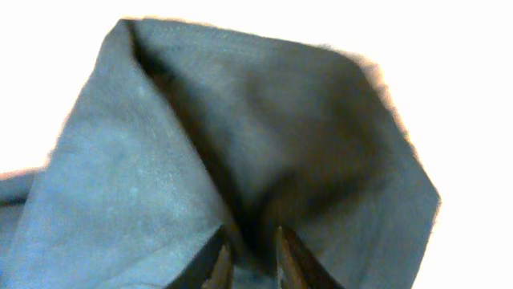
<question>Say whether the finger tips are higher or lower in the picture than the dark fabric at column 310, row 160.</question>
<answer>In the picture, the finger tips appear lower than the dark fabric at column 310, row 160.</answer>
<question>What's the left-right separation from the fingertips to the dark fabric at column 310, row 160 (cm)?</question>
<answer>That's 2.8cm to the right.</answer>
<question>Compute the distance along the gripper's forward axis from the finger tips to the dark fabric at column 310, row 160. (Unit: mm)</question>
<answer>44mm in the pointing direction.</answer>
